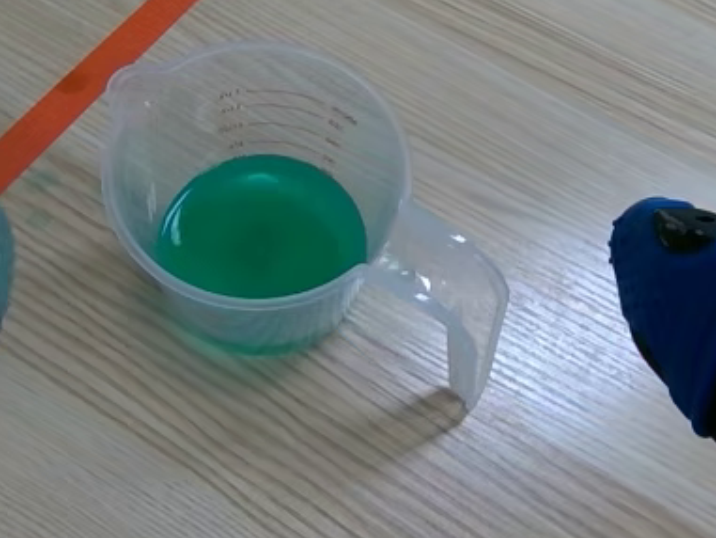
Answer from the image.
Which of the surface at (707, 305) and the surface at (277, 205) is at the greater distance from the camera? Tell me briefly.
=> It's the surface at (277, 205).
Which is farther away in this picture, the surface at (373, 204) or the surface at (645, 345)? Tell me briefly.
=> The surface at (373, 204), by depth.
Compute the depth of the surface at (677, 424) in camera coordinates. Give it in mm. Roughly is fine. Tell me briefly.
=> Roughly 285 millimetres from the viewpoint.
I want to know how far the surface at (645, 345) is from the surface at (677, 424). Give it in mm. Roughly is fine. Tell me briefly.
=> Just about 202 millimetres.
Does the surface at (348, 209) lie beyond 700 millimetres of the camera? Return a boolean.
=> False
For this image, determine the depth of the surface at (356, 44). Give it in mm. Roughly is fine. Tell me briefly.
=> I'd estimate 349 millimetres.
